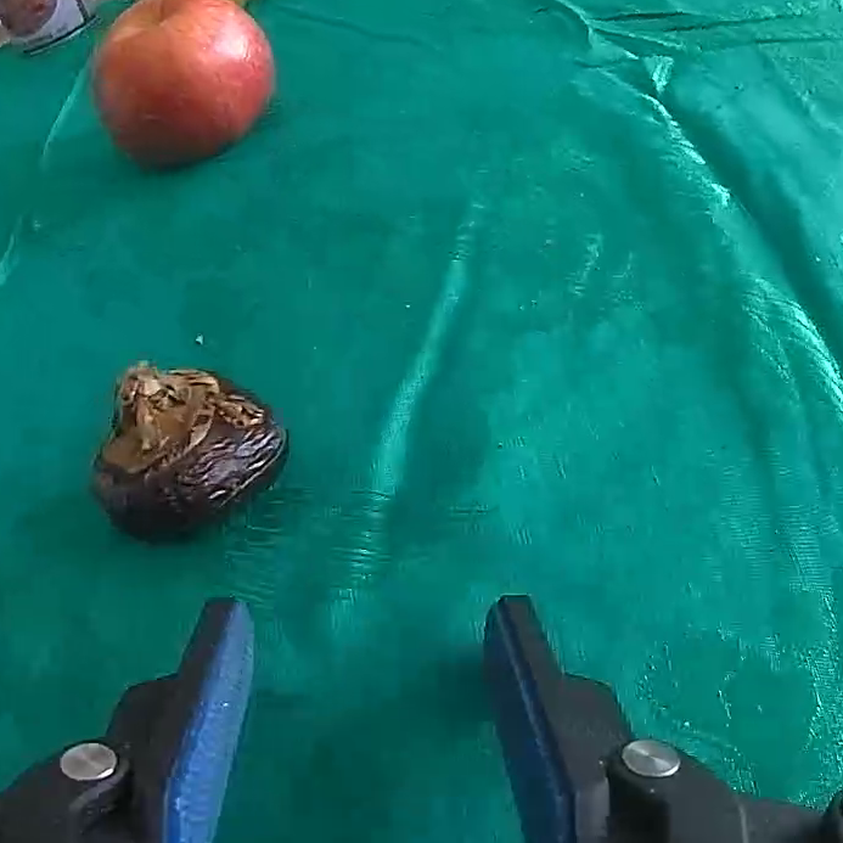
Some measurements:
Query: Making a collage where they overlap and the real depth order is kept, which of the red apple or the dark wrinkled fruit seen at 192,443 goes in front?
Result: the dark wrinkled fruit
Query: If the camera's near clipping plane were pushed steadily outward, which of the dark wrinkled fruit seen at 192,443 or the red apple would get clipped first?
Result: the dark wrinkled fruit
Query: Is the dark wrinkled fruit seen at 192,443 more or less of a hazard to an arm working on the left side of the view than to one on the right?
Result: more
